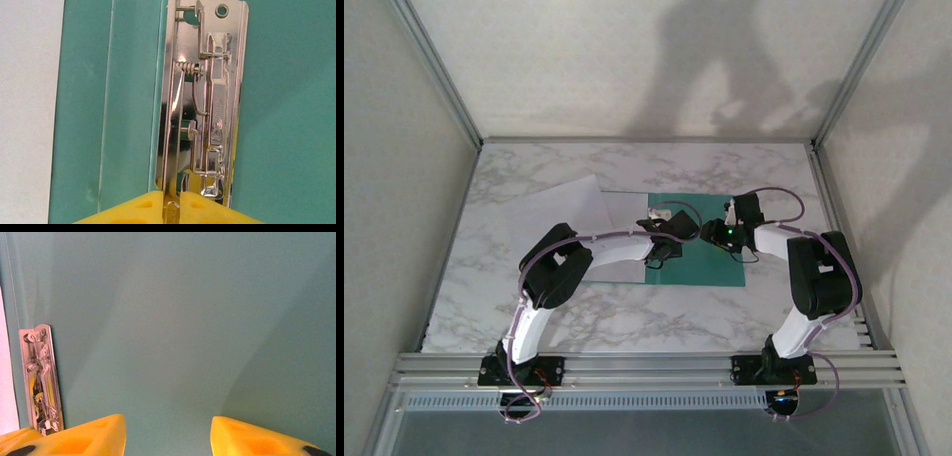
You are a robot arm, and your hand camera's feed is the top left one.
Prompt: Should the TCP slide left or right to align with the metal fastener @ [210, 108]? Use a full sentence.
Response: With the gripper as reference, the metal fastener @ [210, 108] sits to the right.

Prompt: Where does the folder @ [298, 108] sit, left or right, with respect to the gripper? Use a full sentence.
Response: The side of the gripper that the folder @ [298, 108] is on is the right.

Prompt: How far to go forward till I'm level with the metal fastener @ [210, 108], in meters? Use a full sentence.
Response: Moving straight along its axis, the tool tip reaches the level of the metal fastener @ [210, 108] after 0.02 m.

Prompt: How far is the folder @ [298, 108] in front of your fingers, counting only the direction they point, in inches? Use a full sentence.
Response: The forward offset of the folder @ [298, 108] from the gripper's fingertips along the gripper's pointing direction is 1 in.

